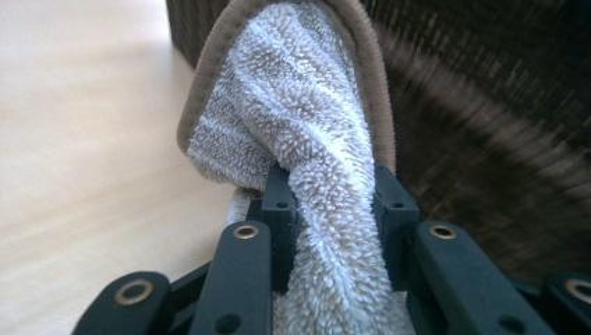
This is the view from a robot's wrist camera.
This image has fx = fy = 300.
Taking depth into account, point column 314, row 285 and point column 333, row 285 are 5 mm apart.
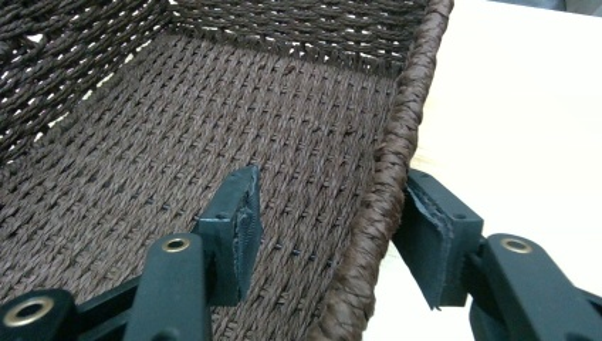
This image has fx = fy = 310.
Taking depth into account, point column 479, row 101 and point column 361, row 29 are 121 mm apart.
